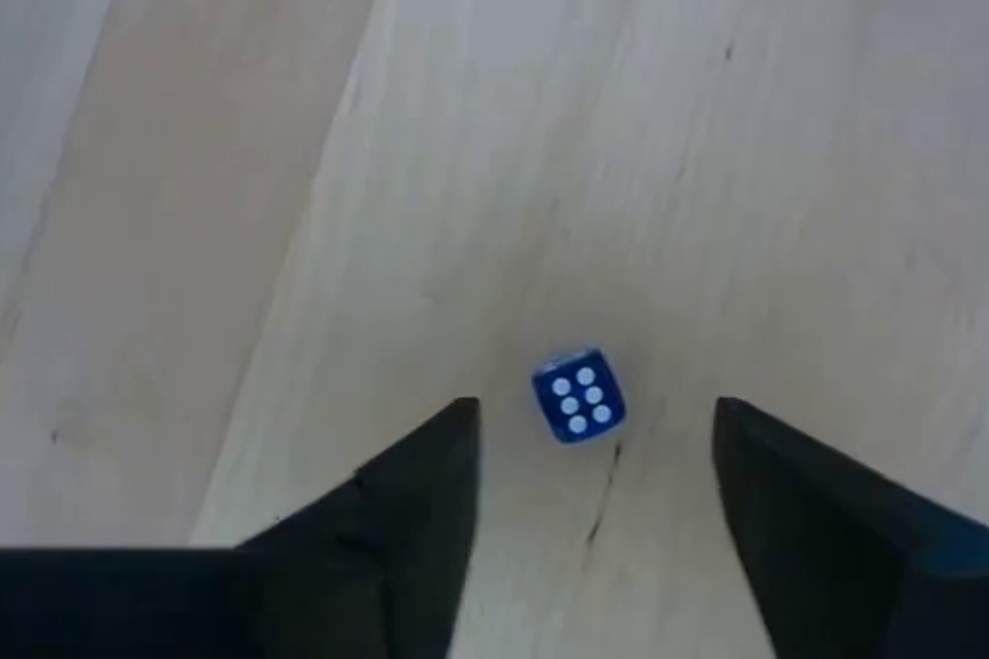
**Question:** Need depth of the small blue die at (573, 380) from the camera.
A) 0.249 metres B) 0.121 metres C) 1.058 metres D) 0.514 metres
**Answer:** B

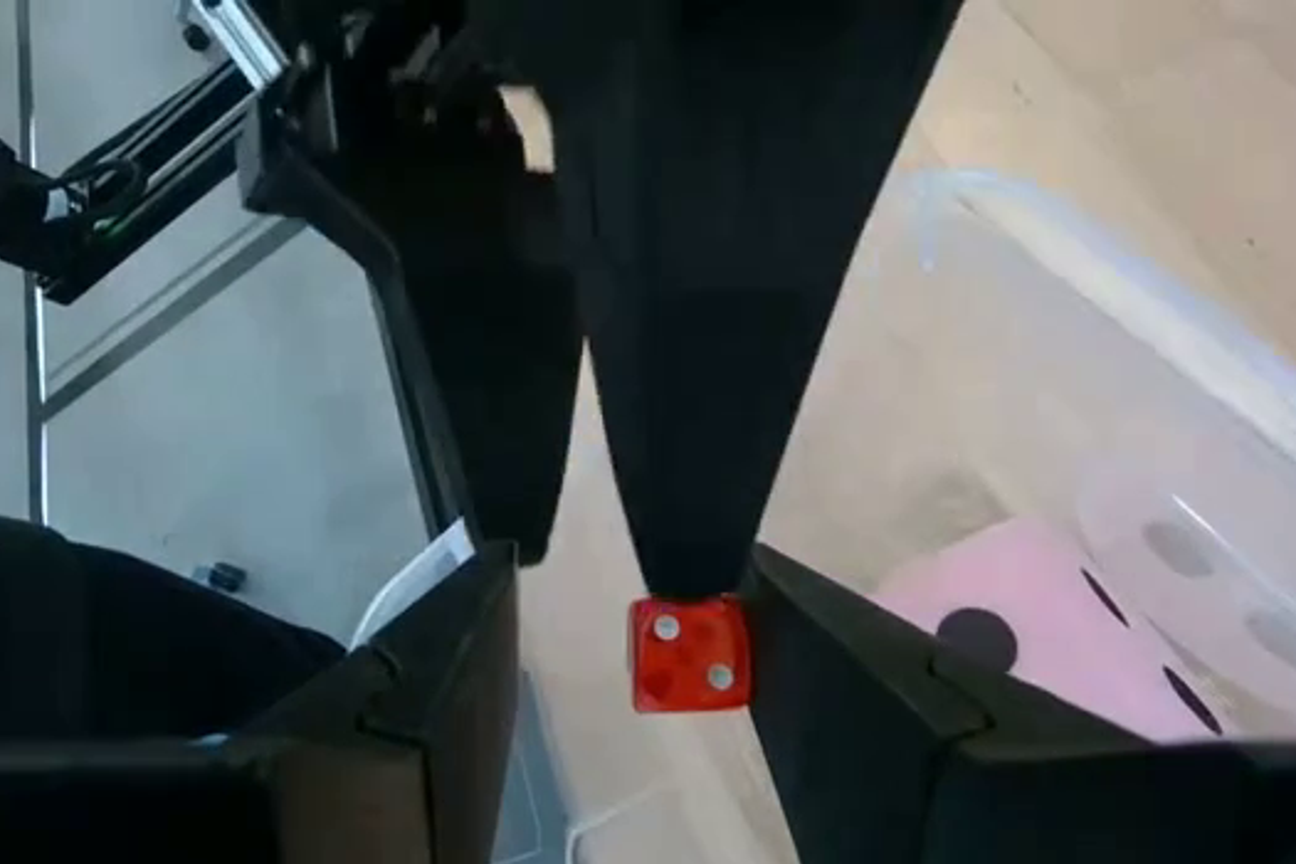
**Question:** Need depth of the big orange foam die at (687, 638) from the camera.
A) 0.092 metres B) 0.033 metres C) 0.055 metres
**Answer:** A

